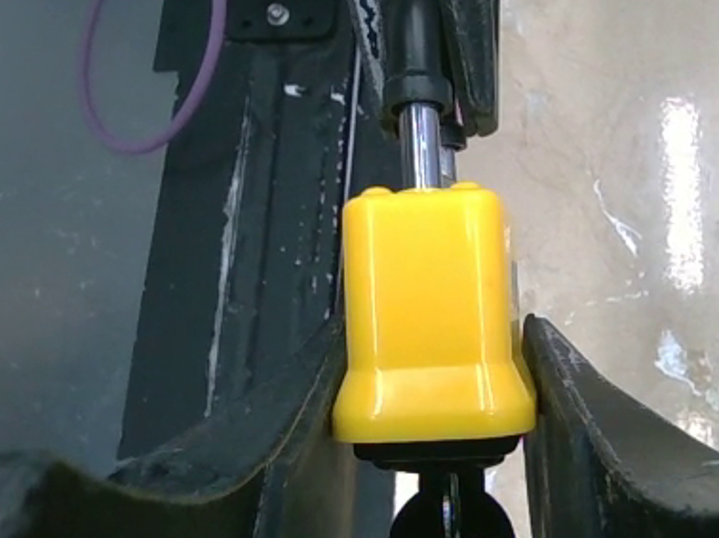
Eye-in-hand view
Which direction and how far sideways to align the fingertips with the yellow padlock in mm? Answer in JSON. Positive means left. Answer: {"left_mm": 1}
